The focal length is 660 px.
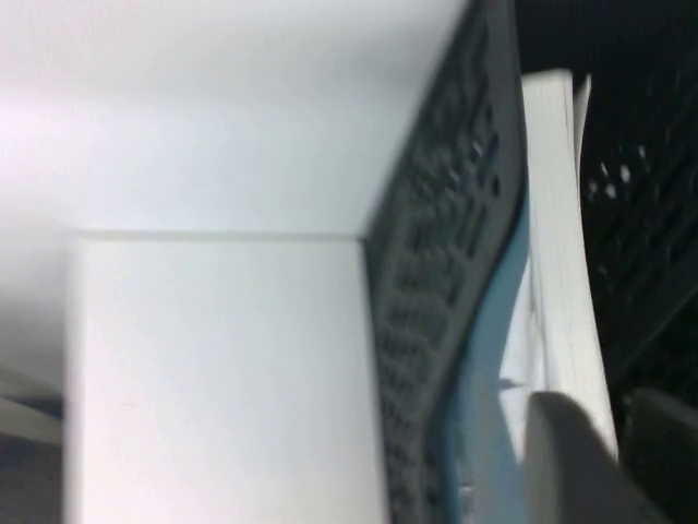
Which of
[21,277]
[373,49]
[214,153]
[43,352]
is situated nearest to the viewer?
[373,49]

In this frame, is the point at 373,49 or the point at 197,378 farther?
the point at 197,378

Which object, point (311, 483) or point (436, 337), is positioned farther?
point (311, 483)

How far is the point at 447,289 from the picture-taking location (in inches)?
11.51

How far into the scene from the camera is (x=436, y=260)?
0.31m

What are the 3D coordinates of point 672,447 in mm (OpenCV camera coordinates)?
(48, 26, 98)

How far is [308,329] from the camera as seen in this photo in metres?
0.49

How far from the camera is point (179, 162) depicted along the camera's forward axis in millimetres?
395

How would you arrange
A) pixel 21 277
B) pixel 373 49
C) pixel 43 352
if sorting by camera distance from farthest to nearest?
pixel 43 352, pixel 21 277, pixel 373 49

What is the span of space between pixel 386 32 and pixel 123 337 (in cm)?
29.6

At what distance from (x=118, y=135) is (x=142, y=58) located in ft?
0.28

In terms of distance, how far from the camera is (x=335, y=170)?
409 mm

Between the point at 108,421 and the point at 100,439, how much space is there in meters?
0.01

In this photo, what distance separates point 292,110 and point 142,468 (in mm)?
263

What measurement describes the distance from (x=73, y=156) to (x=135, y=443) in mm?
193

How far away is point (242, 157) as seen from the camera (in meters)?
0.39

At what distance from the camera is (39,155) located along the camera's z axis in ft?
1.27

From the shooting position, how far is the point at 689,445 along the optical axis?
9.4 centimetres

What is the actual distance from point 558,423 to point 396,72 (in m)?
0.24

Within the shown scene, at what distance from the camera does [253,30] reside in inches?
10.80

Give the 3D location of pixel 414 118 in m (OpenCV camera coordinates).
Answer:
(0.036, -0.078, 0.338)

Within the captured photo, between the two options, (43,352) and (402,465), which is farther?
(43,352)

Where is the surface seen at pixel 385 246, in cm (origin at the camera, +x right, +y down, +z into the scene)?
(2.7, -1.6, 42.9)
